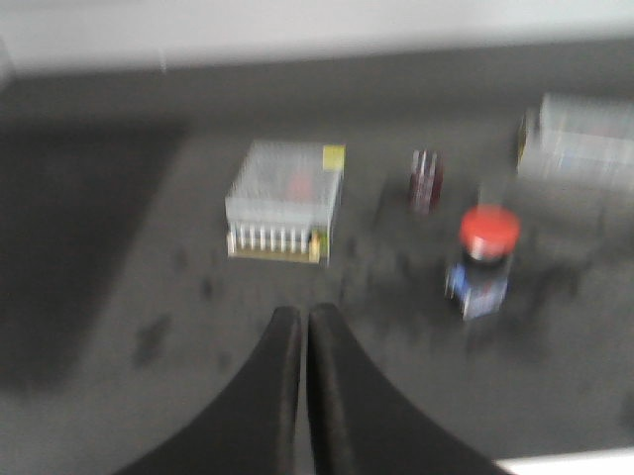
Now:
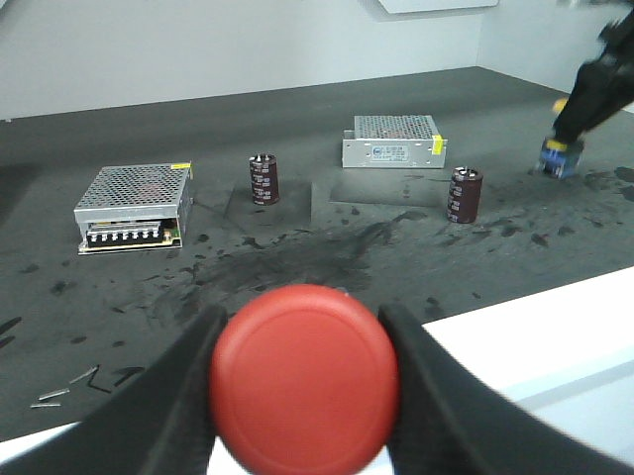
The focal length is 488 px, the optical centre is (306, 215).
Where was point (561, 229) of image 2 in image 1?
out of view
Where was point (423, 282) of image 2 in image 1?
[621, 367]
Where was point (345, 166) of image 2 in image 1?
[522, 168]
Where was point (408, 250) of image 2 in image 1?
[602, 312]
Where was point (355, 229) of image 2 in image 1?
[532, 265]
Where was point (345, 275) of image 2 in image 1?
[517, 336]
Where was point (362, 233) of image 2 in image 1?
[541, 273]
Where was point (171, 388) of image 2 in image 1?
on the gripper
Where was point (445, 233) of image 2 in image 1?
out of view
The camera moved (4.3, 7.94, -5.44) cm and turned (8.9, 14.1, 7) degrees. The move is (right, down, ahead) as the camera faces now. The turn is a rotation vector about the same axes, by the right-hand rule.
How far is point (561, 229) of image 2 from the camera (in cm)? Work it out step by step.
Same point in image 1: out of view, so can't triangulate
Estimated depth ≈ 48.9 cm
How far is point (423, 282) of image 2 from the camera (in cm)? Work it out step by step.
Same point in image 1: (621, 367)
Lens distortion: small
Without the rotation = (621, 367) rotated by (-8.9, -14.1, -7) degrees = (502, 400)
Disparity in y = 400 - 282 = 118 px
Pixels from centre = 400 - 215 = 185 px
Depth = (focal length × move down - pixels from centre × move ahead) / disparity = (488 × 7.94 - 185 × (-5.44)) / 118 = (3874.72 - (-1006.4)) / 118 = 4881.12 / 118 = 41.4 cm
